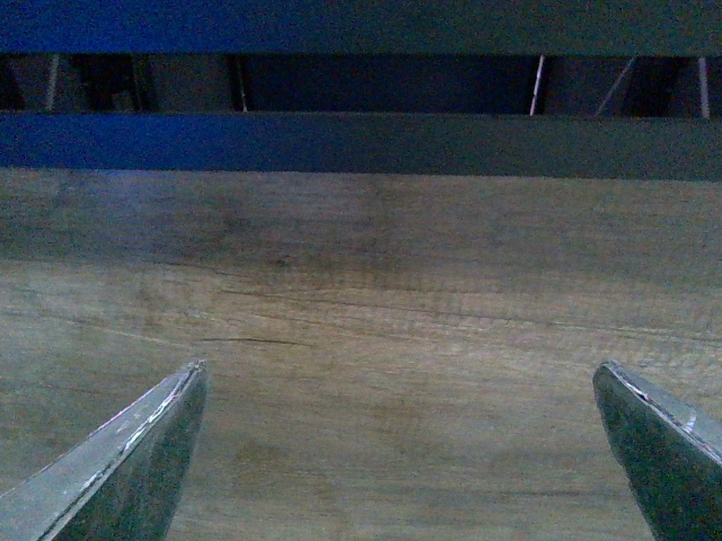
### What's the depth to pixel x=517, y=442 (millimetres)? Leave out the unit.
301

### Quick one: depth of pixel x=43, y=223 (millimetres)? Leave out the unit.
264

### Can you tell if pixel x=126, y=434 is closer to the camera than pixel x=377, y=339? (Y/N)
Y.

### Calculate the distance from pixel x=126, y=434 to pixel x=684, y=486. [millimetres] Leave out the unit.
95

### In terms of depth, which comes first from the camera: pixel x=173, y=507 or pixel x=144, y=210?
pixel x=173, y=507

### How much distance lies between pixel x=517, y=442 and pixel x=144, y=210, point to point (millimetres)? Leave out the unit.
277

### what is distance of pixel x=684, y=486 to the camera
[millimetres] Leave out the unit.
76

